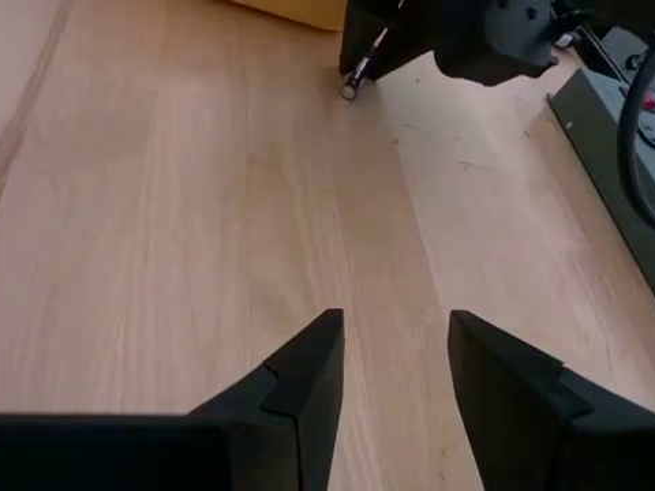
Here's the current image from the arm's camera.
The Euclidean distance from the table near (395, 334) to the spot at (450, 248) measures 70 mm.
Of the spot at (120, 280) and the spot at (419, 283), the more remote from the camera is the spot at (419, 283).
Of the spot at (324, 284) and the spot at (519, 183), nearest the camera position is the spot at (324, 284).
The range from the camera to the table near (395, 334) is 199 mm.
The range from the camera to the spot at (173, 138) is 221 mm.
The spot at (283, 373) sits 71 mm from the camera.
